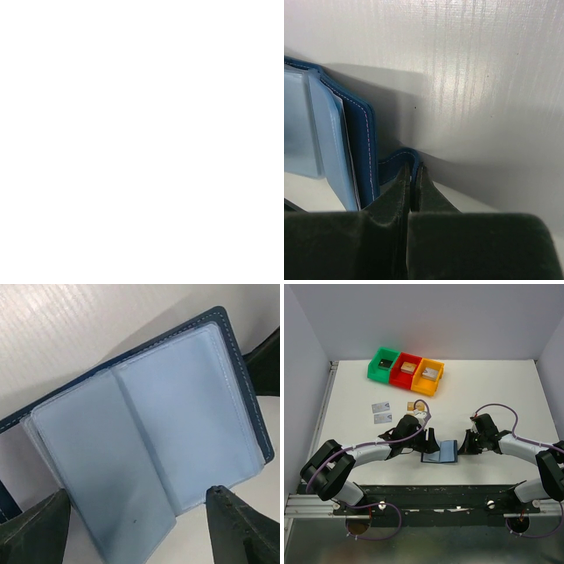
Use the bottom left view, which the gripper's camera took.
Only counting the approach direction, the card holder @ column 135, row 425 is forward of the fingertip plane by 38 mm.
